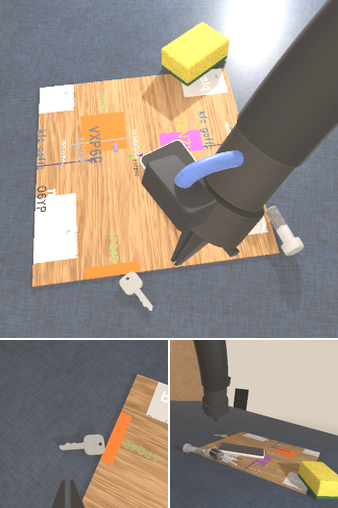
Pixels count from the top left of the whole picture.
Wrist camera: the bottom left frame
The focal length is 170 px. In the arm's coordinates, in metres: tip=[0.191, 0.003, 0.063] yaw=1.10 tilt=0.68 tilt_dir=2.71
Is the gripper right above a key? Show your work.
Key: at (88, 445)
Going straight down, the gripper lands at: (69, 485)
Offset right in the image ≈ 0.022 m
Offset up in the image ≈ 0.044 m
Image right, in the arm's axes = (cos(yaw), sin(yaw)) = (cos(1.10), sin(1.10)) = (0.454, 0.891)
Image up, in the arm's axes = (-sin(yaw), cos(yaw)) = (-0.891, 0.454)
Move = offset right × image right + offset up × image up = 0.022 × (0.454, 0.891) + 0.044 × (-0.891, 0.454) = (-0.029, 0.040) m
Goal = tip + move = (0.191, 0.003) + (-0.029, 0.040) = (0.162, 0.043) m
Length of the move = √((-0.029)² + 0.040²) = 0.049 m
Lined up (within 0.02 m)? 0.049 ≥ 0.02, so no
